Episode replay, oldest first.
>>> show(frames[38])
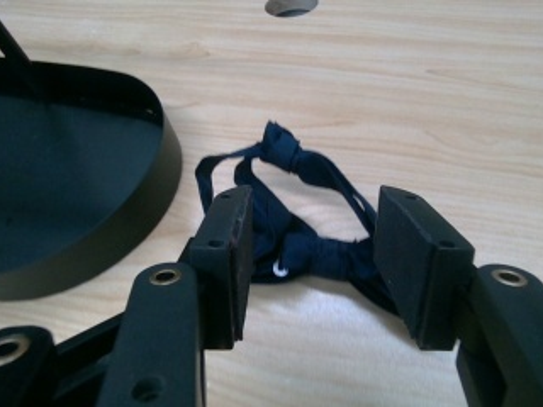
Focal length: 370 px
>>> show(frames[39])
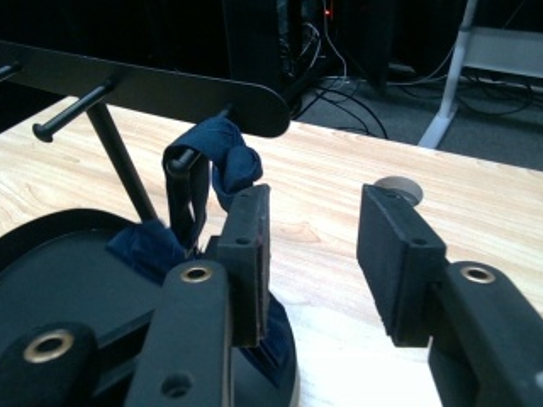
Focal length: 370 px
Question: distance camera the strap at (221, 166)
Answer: Roughly 13.0 cm from the viewpoint.

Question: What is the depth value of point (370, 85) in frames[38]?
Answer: It's about 25.3 cm away.

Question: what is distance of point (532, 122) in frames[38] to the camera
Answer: That's 21.2 cm.

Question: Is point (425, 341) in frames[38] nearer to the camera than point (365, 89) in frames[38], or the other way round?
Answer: Point (425, 341) in frames[38] is the nearer one.

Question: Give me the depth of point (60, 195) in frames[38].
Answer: 22.9 cm.

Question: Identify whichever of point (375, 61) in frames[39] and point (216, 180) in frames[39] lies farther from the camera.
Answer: Point (375, 61) in frames[39] is further.

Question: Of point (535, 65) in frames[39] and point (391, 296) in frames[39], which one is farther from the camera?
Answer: Point (535, 65) in frames[39] lies farther out.

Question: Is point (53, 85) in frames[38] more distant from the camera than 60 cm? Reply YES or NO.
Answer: NO

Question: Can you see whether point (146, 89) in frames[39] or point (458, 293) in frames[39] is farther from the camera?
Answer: It's point (146, 89) in frames[39].

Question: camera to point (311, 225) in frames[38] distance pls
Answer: Approximately 19.2 cm.

